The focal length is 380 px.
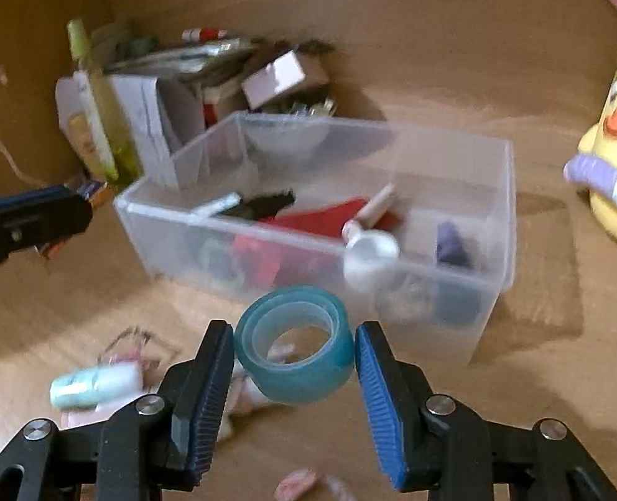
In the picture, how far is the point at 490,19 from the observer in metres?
0.301

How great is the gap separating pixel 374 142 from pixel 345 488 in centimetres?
25.8

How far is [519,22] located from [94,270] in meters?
0.477

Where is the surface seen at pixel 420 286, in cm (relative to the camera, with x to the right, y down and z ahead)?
(5.4, 1.8, 18.2)

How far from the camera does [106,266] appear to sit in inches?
12.62

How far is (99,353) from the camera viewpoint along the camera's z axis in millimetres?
243

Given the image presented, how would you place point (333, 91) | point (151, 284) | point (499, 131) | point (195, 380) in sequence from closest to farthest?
point (195, 380) → point (151, 284) → point (499, 131) → point (333, 91)

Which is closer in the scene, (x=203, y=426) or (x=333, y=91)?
(x=203, y=426)

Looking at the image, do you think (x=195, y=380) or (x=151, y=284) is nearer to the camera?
(x=195, y=380)

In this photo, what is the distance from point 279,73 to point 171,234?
22.0cm

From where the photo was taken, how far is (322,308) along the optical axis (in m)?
0.124

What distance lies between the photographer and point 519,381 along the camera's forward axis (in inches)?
7.58

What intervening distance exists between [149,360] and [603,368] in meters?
0.300

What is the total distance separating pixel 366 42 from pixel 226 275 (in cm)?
29.8

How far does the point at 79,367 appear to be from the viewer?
233mm

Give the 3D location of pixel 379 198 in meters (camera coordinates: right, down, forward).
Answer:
(0.060, -0.043, 0.316)

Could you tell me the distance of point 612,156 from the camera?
223mm

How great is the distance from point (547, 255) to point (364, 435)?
0.669 feet

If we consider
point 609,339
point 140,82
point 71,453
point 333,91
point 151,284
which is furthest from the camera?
point 333,91

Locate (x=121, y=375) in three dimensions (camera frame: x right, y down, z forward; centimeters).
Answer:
(-11.5, 7.9, 20.9)

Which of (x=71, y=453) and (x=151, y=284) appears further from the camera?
(x=151, y=284)

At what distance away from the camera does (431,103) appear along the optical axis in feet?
1.278

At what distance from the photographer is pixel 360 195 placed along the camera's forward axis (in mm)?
355
